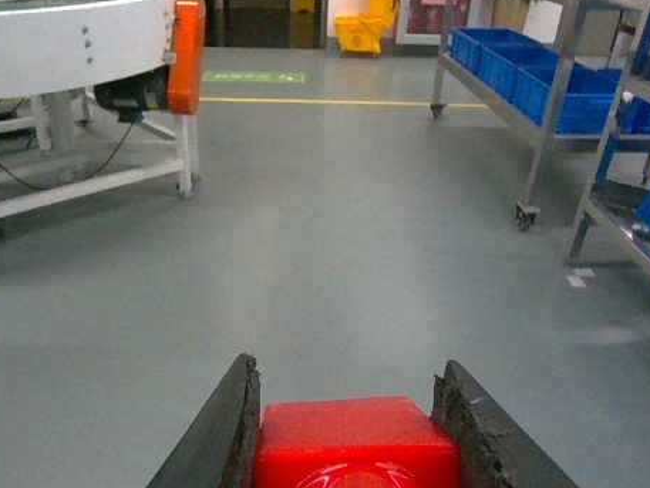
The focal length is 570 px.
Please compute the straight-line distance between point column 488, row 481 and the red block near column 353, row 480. about 1.8 cm
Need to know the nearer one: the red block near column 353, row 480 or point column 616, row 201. the red block near column 353, row 480
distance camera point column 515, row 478 about 7.1 cm
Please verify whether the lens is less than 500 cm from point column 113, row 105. yep
